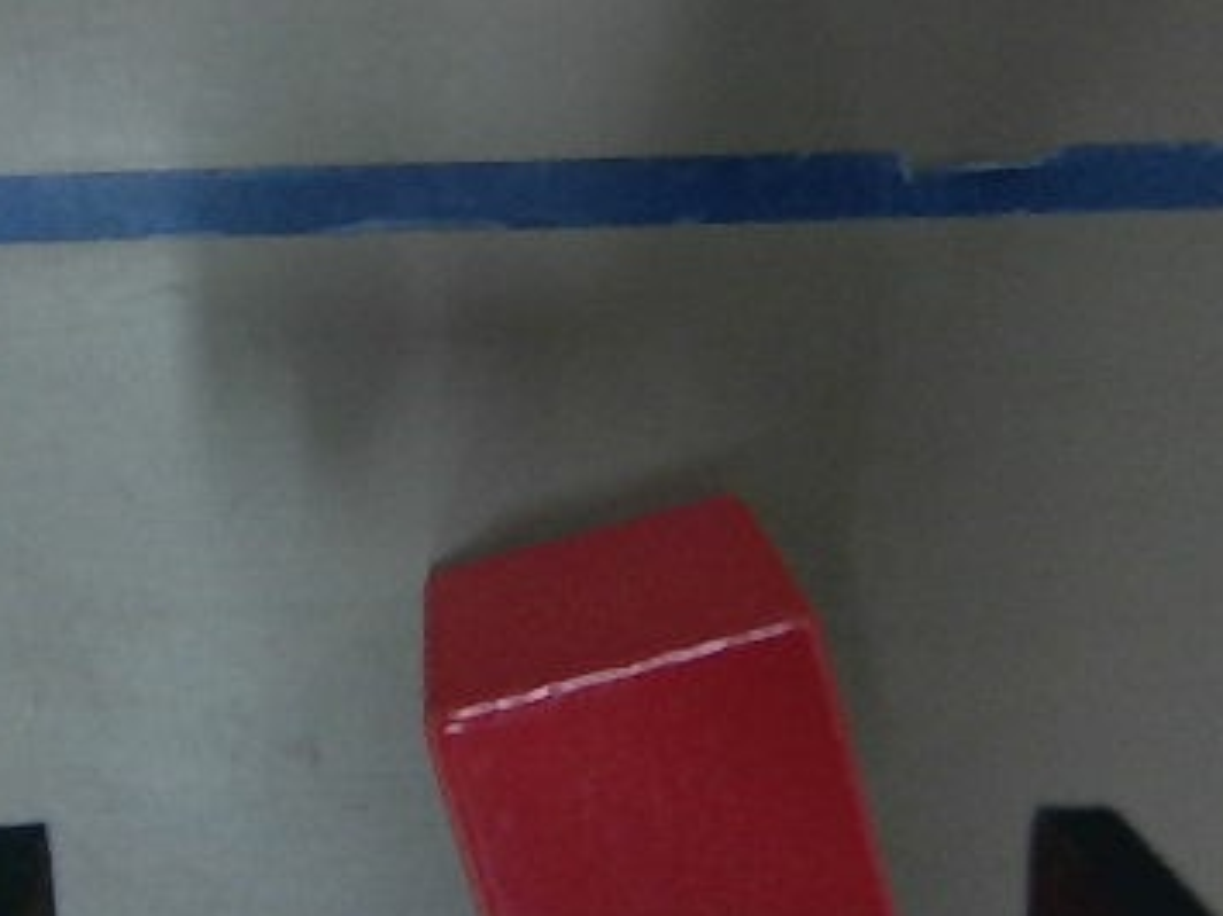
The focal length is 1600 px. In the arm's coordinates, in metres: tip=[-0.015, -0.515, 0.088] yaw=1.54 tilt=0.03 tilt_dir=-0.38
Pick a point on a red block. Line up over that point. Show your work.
Red block: at (659, 824)
Spot straight below the gripper: (513, 723)
Gap right in the image ≈ 0.017 m
Gap up in the image ≈ -0.012 m
Image right, in the arm's axes = (cos(yaw), sin(yaw)) = (cos(1.54), sin(1.54)) = (0.031, 1.000)
Image up, in the arm's axes = (-sin(yaw), cos(yaw)) = (-1.000, 0.031)
Move = gap right × image right + gap up × image up = 0.017 × (0.031, 1.000) + (-0.012) × (-1.000, 0.031) = (0.013, 0.017) m
Target = tip + move = (-0.015, -0.515) + (0.013, 0.017) = (-0.002, -0.498) m
Distance to move = √(0.013² + 0.017²) = 0.021 m
Already lined up (within 0.02 m)? 0.021 ≥ 0.02, so no
